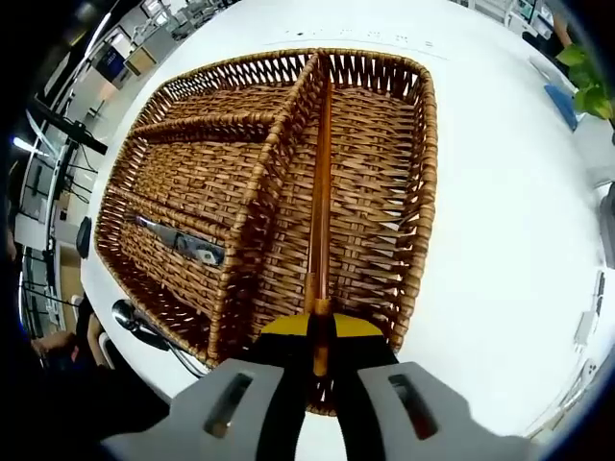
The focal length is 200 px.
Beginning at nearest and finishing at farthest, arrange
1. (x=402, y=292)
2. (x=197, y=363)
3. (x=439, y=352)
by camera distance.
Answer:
(x=402, y=292) → (x=439, y=352) → (x=197, y=363)

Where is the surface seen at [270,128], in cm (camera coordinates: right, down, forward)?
(-3.6, -7.1, 13.6)

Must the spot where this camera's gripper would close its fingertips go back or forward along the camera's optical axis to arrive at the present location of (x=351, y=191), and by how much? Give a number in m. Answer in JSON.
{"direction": "forward", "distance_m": 0.019}

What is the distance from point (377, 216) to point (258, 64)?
191 millimetres

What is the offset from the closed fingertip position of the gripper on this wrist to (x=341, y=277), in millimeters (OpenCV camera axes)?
(4, -19, 7)

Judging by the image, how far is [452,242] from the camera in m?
0.13

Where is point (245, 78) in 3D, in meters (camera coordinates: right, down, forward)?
(-0.085, -0.168, 0.178)

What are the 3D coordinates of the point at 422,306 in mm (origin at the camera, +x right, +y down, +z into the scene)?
(76, 61, 127)

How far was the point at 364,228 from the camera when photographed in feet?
0.46

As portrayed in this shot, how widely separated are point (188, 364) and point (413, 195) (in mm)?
253

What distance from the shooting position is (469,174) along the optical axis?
0.14 metres

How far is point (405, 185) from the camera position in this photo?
0.456 ft

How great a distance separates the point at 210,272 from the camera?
0.15m

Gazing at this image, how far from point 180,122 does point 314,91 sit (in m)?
0.13

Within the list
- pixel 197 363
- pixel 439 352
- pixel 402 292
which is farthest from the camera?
pixel 197 363

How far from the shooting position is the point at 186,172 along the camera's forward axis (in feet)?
0.58

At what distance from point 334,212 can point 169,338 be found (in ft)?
0.51

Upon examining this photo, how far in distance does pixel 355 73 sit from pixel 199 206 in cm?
19.0

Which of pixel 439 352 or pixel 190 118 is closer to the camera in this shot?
pixel 439 352

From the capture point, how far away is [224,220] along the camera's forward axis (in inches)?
6.19

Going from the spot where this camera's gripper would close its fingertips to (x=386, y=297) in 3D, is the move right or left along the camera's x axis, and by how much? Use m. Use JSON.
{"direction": "right", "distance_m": 0.034}

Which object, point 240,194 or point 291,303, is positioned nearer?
point 291,303

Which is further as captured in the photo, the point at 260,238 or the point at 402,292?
the point at 260,238

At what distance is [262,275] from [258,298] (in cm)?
1.8

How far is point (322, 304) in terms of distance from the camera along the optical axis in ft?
0.35

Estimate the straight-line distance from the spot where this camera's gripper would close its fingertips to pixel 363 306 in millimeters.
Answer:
19

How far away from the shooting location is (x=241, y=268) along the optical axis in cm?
11.6
